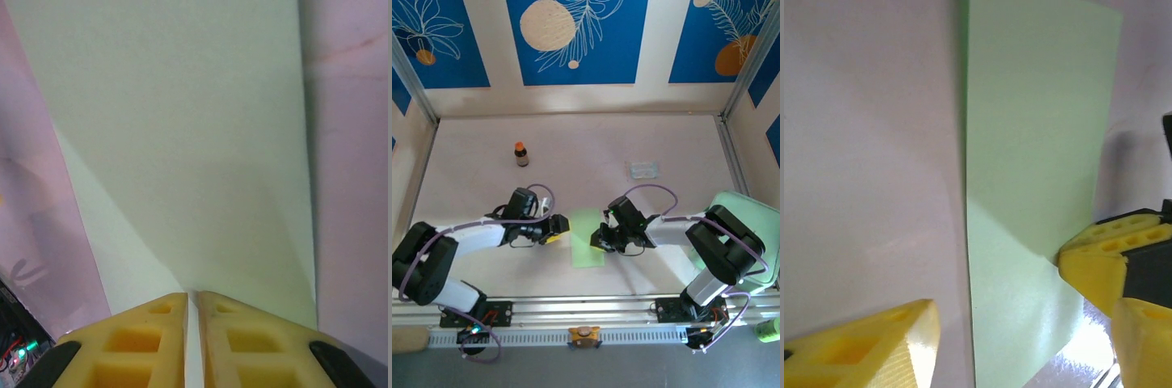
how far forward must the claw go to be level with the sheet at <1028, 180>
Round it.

around 3 inches

